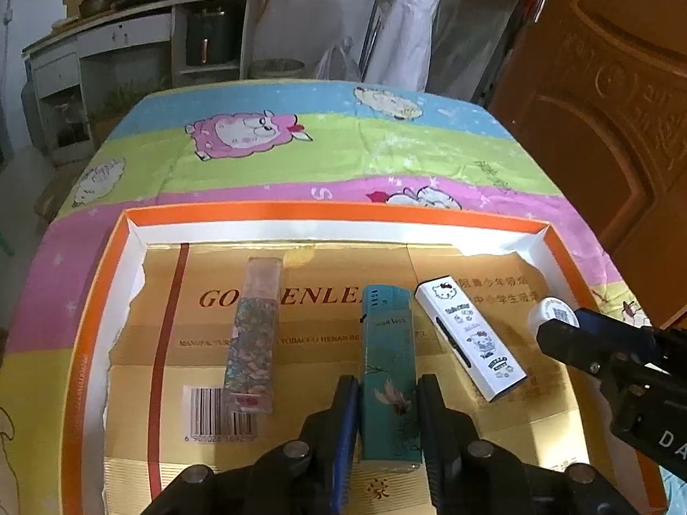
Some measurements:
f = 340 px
For my lab report, what is the width of the teal lighter at (388,354)? Use centimetres.
=> 2.1
What depth does the camera see the white Hello Kitty lighter at (470,340) at? Use centimetres.
=> 17.3
Camera distance of the orange-rimmed tray? Use centimetres.
=> 19.6
Which sits further from the lens, the teal lighter at (388,354) or the wooden door?
=> wooden door
